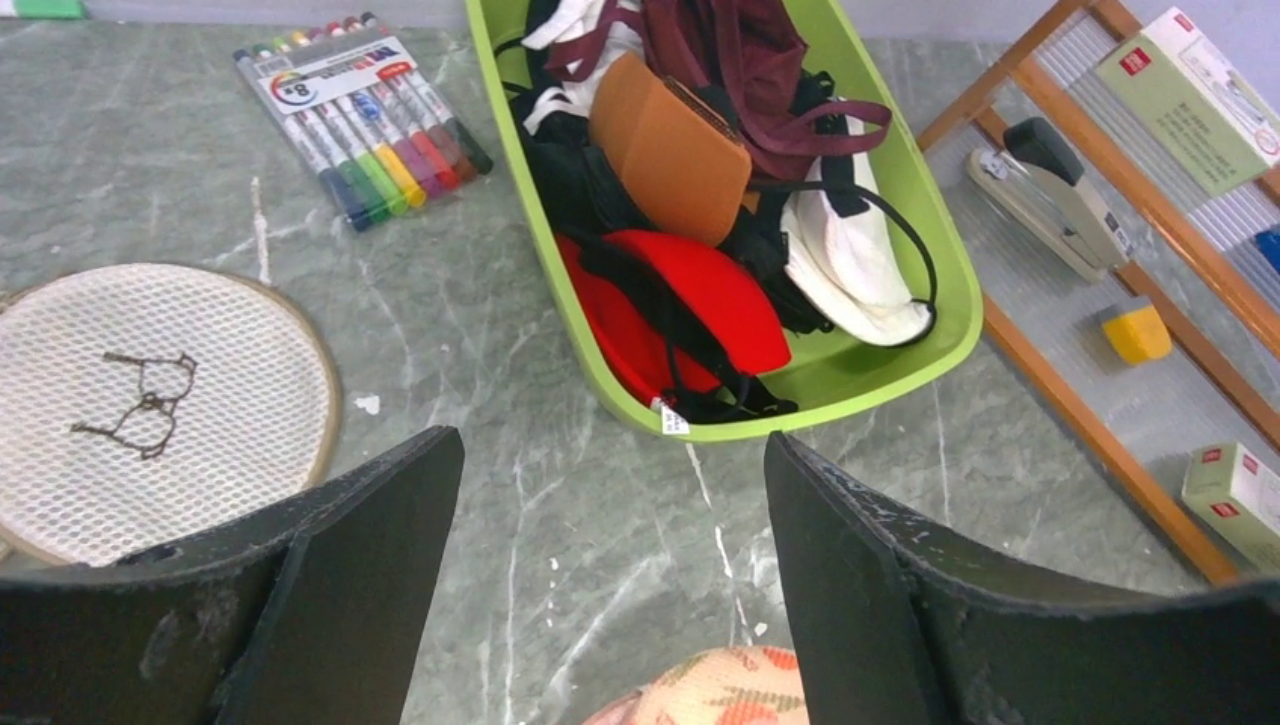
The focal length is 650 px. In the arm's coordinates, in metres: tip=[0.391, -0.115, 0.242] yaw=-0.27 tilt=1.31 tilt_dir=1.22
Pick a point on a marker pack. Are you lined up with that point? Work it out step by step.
Marker pack: pixel (363, 121)
Where the gripper would land if it went straight down: (505, 561)
Offset right in the image ≈ -0.114 m
Offset up in the image ≈ 0.261 m
Image right, in the arm's axes = (cos(yaw), sin(yaw)) = (cos(-0.27), sin(-0.27)) = (0.964, -0.267)
Image up, in the arm's axes = (-sin(yaw), cos(yaw)) = (0.267, 0.964)
Move = offset right * image right + offset up * image up = -0.114 * (0.964, -0.267) + 0.261 * (0.267, 0.964) = (-0.040, 0.282) m
Target = tip + move = (0.391, -0.115) + (-0.040, 0.282) = (0.351, 0.167) m
Length of the move = sqrt((-0.040)^2 + 0.282^2) = 0.285 m
Lined up (within 0.02 m)? 0.285 >= 0.02, so no
